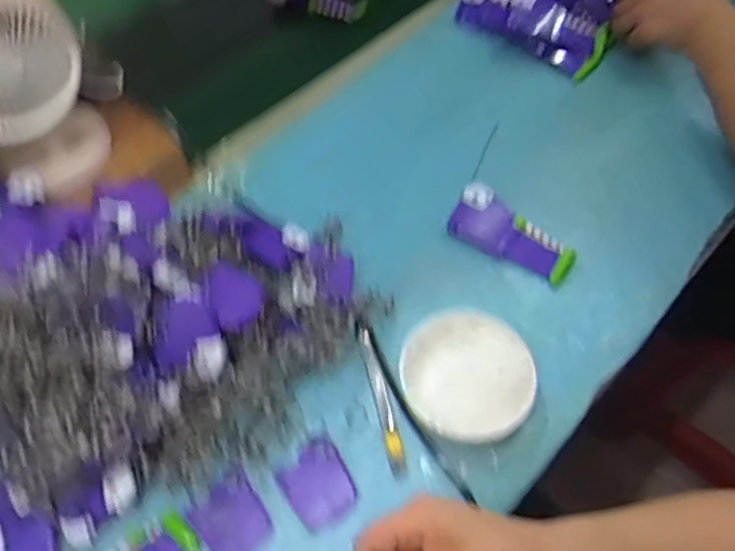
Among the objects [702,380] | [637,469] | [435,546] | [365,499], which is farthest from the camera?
[637,469]

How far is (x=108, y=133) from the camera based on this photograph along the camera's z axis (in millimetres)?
578

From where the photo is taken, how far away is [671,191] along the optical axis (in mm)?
646

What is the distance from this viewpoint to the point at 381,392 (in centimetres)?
50.9

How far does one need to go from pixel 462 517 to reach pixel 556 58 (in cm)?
54.5

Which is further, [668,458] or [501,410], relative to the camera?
[668,458]

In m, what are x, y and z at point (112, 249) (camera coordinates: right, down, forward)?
(-0.198, -0.020, 0.480)

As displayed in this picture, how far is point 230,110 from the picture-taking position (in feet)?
3.36

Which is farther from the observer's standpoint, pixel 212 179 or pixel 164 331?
pixel 212 179

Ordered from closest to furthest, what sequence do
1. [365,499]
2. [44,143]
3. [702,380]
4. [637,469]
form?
[365,499], [44,143], [702,380], [637,469]

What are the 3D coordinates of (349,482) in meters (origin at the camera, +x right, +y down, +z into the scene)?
(-0.014, 0.159, 0.475)

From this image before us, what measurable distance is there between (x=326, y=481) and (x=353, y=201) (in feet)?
0.88

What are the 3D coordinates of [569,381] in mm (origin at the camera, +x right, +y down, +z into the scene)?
(168, 88, 515)

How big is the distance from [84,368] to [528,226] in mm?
394

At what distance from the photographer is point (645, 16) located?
0.65 metres

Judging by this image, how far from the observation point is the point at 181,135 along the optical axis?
0.60 m

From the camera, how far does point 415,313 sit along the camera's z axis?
54.3cm

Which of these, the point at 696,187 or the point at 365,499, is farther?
the point at 696,187

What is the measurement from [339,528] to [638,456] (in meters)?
0.89

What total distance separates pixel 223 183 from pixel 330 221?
11.9 cm

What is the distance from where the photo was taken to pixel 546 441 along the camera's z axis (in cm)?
49.3

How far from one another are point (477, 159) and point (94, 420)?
0.43 meters

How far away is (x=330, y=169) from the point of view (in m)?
0.63
